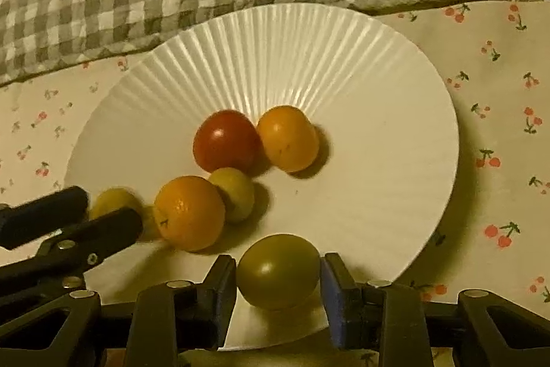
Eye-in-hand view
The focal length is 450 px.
Edge to edge, how wide is the large orange seen at 187,207?
Options: 23 millimetres | 33 millimetres | 49 millimetres
33 millimetres
What is the depth value of the white ribbed plate seen at 383,108?
Options: 153 millimetres | 228 millimetres | 69 millimetres | 103 millimetres
228 millimetres
Which is nearest the camera out of the red fruit seen at 227,140 and the large orange seen at 187,207?
Options: the large orange | the red fruit
the large orange
